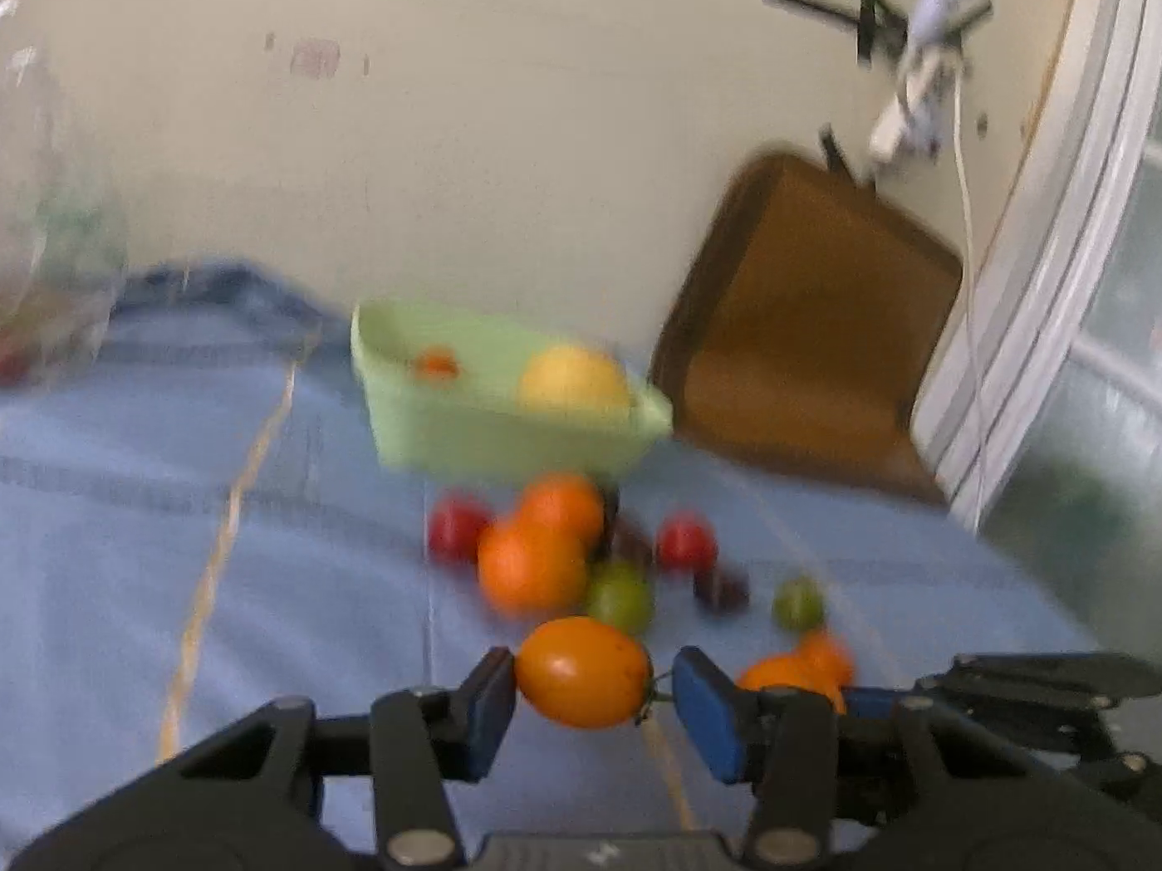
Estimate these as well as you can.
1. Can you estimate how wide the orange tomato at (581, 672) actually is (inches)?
Roughly 1.2 inches
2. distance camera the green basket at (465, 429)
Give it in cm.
Roughly 28.0 centimetres
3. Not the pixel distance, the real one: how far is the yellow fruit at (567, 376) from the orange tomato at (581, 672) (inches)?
Roughly 8.7 inches
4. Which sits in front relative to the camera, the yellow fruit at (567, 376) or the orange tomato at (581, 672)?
The orange tomato
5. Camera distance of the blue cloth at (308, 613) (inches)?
Roughly 7.4 inches
